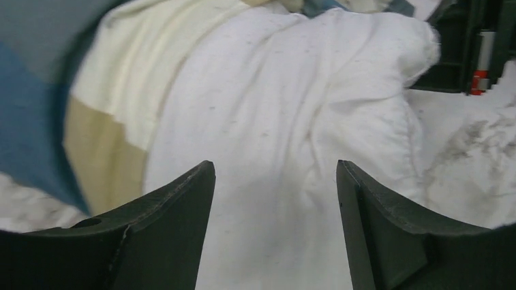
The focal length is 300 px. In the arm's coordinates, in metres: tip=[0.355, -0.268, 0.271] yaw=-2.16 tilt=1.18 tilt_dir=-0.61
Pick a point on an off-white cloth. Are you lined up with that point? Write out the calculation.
Off-white cloth: at (285, 103)
Going straight down, the gripper lands at: (274, 183)
Gap right in the picture ≈ 0.007 m
Gap up in the picture ≈ 0.055 m
Picture right, in the arm's axes = (cos(yaw), sin(yaw)) = (cos(-2.16), sin(-2.16)) = (-0.556, -0.831)
Picture up, in the arm's axes = (-sin(yaw), cos(yaw)) = (0.831, -0.556)
Move = gap right × picture right + gap up × picture up = 0.007 × (-0.556, -0.831) + 0.055 × (0.831, -0.556) = (0.042, -0.036) m
New position = tip + move = (0.355, -0.268) + (0.042, -0.036) = (0.397, -0.304) m
Distance to move = √(0.042² + (-0.036)²) = 0.055 m
Lined up (within 0.02 m)? 0.055 ≥ 0.02, so no
